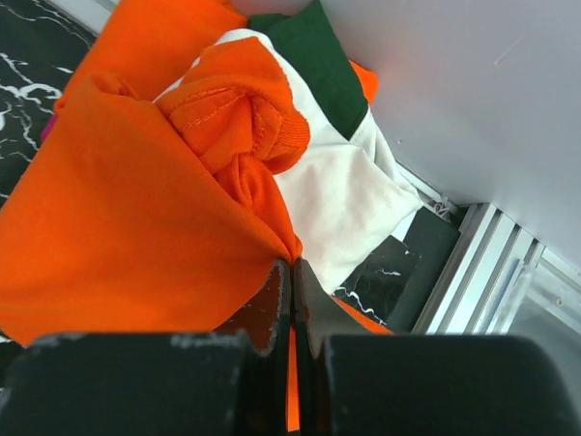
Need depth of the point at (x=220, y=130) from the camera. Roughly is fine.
roughly 15 centimeters
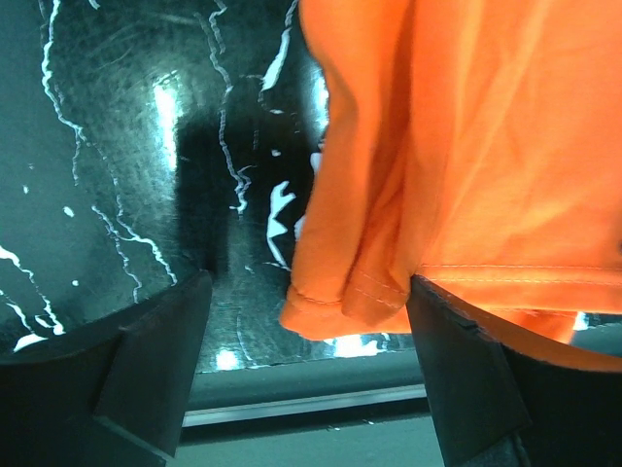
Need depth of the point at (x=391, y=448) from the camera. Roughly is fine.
roughly 20 centimeters
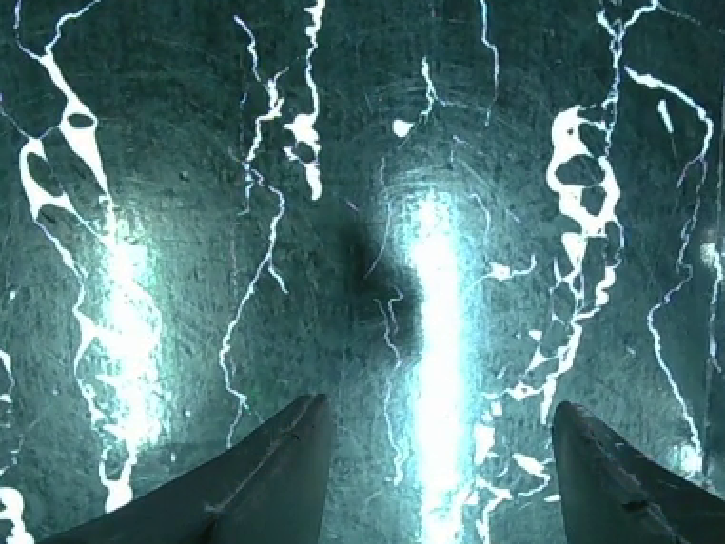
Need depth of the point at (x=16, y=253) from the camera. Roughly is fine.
roughly 24 centimeters
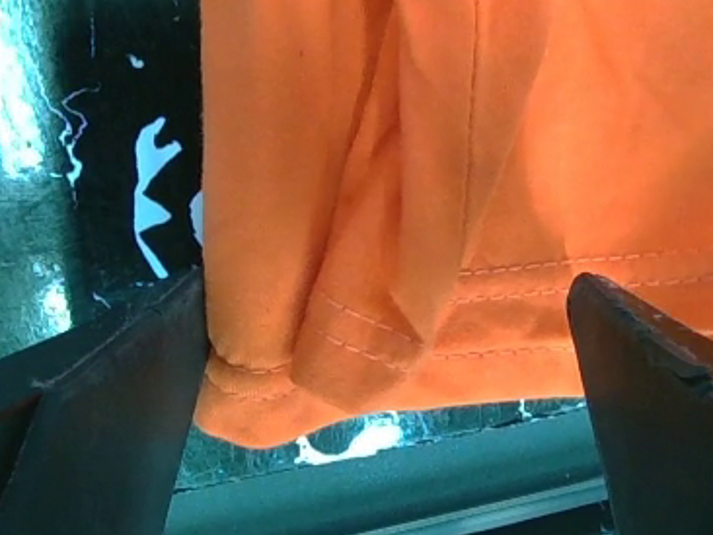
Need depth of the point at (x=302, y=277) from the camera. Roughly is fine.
roughly 14 centimeters
